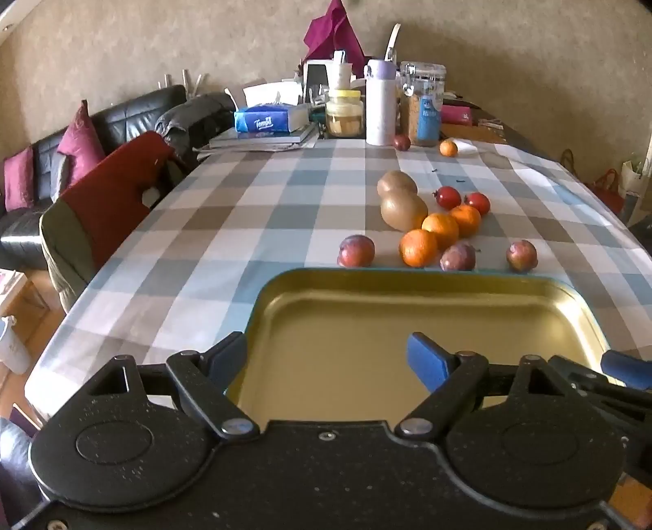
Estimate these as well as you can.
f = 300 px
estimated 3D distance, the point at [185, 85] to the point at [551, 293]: 212 centimetres.
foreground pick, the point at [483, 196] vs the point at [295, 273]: The point at [295, 273].
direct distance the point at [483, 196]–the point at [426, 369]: 37 centimetres.
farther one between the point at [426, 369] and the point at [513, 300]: The point at [513, 300].
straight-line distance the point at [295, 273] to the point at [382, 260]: 11 centimetres.
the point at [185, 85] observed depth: 158 centimetres.
